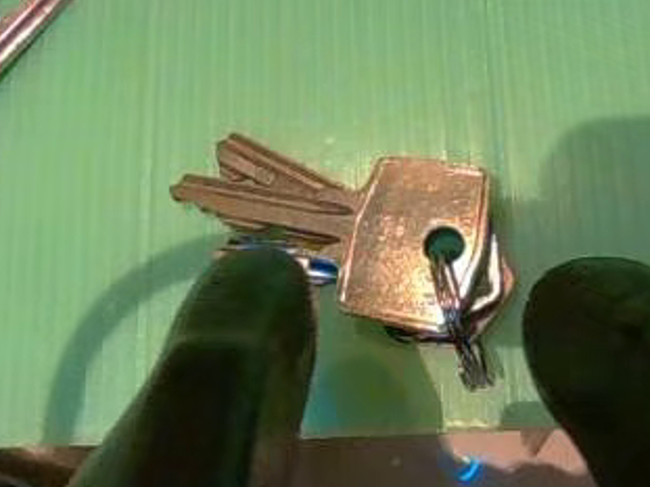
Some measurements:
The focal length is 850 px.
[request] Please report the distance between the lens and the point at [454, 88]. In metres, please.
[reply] 0.13 m.
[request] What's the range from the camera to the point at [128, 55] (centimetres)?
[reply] 15 cm.
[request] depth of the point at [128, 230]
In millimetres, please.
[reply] 140 mm.
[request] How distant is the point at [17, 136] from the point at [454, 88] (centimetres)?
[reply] 8 cm.
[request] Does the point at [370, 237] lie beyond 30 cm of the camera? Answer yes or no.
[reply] No.
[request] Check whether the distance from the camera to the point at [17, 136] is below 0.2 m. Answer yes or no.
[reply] Yes.
